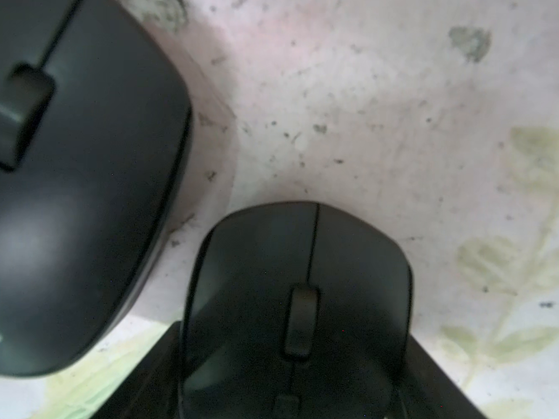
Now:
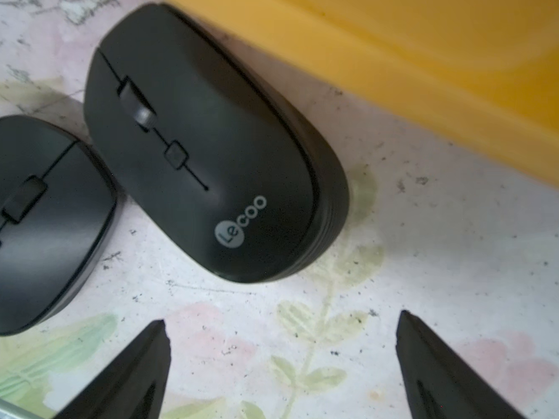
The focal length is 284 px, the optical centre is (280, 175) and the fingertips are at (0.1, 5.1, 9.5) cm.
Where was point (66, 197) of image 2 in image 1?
[97, 101]
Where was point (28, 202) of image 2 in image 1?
[24, 124]
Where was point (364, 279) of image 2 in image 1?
out of view
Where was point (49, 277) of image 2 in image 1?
[97, 264]
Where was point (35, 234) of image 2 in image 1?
[57, 188]
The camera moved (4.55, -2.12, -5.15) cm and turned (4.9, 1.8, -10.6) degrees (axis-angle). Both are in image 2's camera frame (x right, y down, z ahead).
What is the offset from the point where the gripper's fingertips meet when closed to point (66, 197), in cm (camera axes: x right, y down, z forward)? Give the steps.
In image 1: (97, 101)
Lens distortion: small
With the camera's turn undone = (97, 101) rotated by (-4.9, -1.8, 10.6) degrees = (103, 92)
Shift in y = 92 − 197 = -105 px
Pixels from centre = 92 − 175 = -83 px
Depth = (focal length × move down − pixels from centre × move ahead) ÷ shift = (284 × (-2.12) − (-83) × (-5.15)) ÷ (-105) = (-602.08 − 427.45) ÷ (-105) = -1029.53 ÷ (-105) = 9.8 cm
Right of the camera = (x − centre x) × depth ÷ focal length = (66 − 280) × 9.8 ÷ 284 = -7.4 cm
Down from the camera = (y − centre y) × depth ÷ focal length = (197 − 175) × 9.8 ÷ 284 = 0.8 cm
From the fingertips = (right, down, depth) − fingertips = (-7.4, 0.8, 9.8) − (0.1, 5.1, 9.5) = (-7.5, -4.3, 0.3) cm
Between the fingers? no
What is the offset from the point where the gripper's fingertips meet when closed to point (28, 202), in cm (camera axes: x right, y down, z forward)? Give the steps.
In image 1: (24, 124)
Lens distortion: small
With the camera's turn undone = (24, 124) rotated by (-4.9, -1.8, 10.6) degrees = (24, 100)
Shift in y = 100 − 202 = -102 px
Pixels from centre = 100 − 175 = -75 px
Depth = (focal length × move down − pixels from centre × move ahead) ÷ shift = (284 × (-2.12) − (-75) × (-5.15)) ÷ (-102) = (-602.08 − 386.25) ÷ (-102) = -988.33 ÷ (-102) = 9.7 cm
Right of the camera = (x − centre x) × depth ÷ focal length = (28 − 280) × 9.7 ÷ 284 = -8.6 cm
Down from the camera = (y − centre y) × depth ÷ focal length = (202 − 175) × 9.7 ÷ 284 = 0.9 cm
From the fingertips = (right, down, depth) − fingertips = (-8.6, 0.9, 9.7) − (0.1, 5.1, 9.5) = (-8.7, -4.2, 0.2) cm
Between the fingers? no
